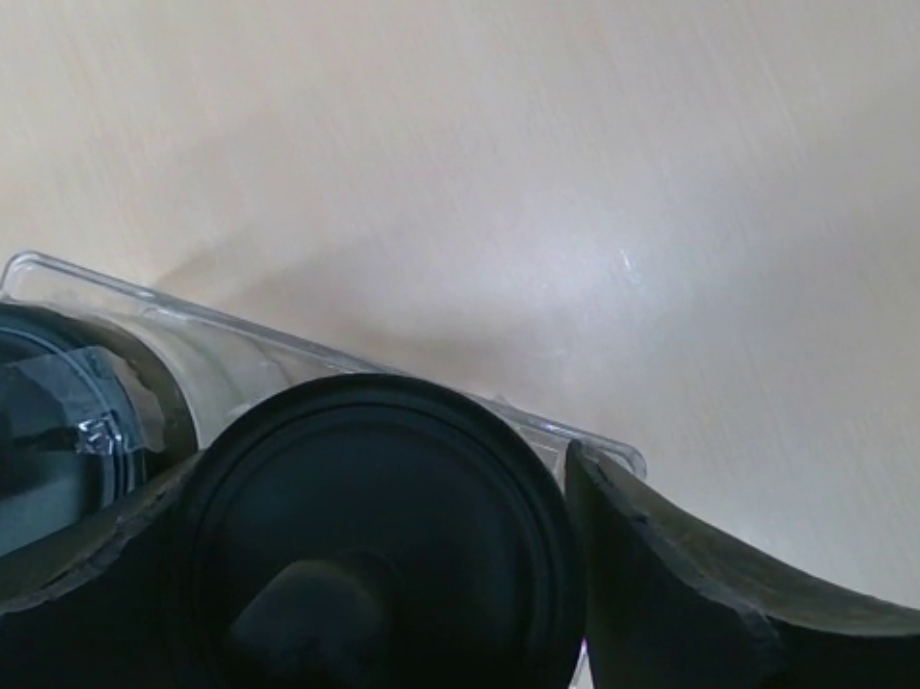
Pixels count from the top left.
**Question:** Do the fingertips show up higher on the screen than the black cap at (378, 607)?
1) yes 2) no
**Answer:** 1

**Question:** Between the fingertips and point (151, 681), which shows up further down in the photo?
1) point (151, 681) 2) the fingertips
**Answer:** 1

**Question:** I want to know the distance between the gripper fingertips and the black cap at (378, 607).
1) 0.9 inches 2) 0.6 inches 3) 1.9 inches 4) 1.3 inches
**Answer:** 3

